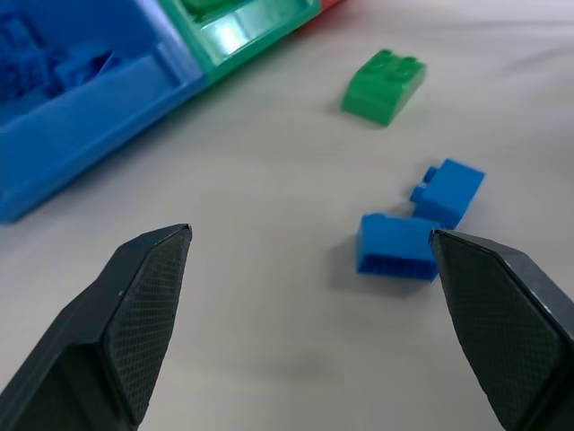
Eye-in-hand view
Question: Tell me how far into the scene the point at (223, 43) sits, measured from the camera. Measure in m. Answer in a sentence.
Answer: From the look of it, the point at (223, 43) is 0.201m from the camera.

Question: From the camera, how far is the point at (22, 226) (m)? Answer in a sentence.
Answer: The point at (22, 226) is at a depth of 0.157m.

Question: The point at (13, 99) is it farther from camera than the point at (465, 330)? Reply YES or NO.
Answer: YES.

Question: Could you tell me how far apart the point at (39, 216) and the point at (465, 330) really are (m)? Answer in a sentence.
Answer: The distance from the point at (39, 216) to the point at (465, 330) is 0.177m.

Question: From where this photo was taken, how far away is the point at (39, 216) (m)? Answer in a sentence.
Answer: The depth at the point at (39, 216) is 0.161m.

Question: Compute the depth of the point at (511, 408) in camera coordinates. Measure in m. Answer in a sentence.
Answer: The depth of the point at (511, 408) is 0.067m.

